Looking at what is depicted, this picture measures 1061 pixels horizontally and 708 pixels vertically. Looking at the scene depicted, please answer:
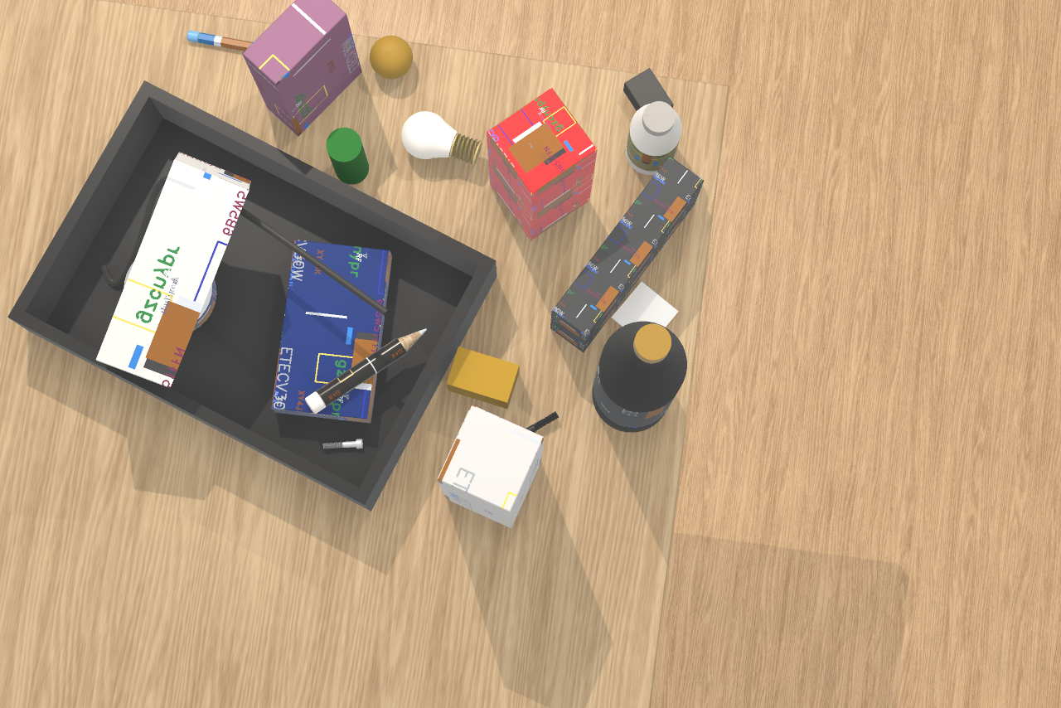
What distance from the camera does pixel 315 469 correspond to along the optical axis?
1.708 metres

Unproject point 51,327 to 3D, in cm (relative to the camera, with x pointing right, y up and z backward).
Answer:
(-44.8, 2.4, -172.8)

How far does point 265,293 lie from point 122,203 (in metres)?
0.169

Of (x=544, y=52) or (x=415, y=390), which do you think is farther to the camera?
(x=544, y=52)

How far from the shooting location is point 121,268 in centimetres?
181.1

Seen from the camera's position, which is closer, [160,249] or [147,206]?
[160,249]

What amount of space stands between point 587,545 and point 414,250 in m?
0.334

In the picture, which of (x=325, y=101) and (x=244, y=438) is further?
(x=325, y=101)

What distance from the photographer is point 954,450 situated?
264.1cm

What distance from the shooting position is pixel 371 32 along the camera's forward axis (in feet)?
8.980

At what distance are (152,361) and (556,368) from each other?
0.390 metres

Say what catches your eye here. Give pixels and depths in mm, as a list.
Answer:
- bolt (345, 444): 1776 mm
- bottle (638, 375): 1566 mm

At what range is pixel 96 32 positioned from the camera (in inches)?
72.93

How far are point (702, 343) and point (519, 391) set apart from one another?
0.908 meters

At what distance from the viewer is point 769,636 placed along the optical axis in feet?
8.522

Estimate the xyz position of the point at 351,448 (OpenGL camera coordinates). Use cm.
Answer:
(-17.3, -9.2, -178.3)

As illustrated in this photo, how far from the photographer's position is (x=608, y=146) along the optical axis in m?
1.836

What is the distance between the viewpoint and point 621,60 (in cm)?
273.2
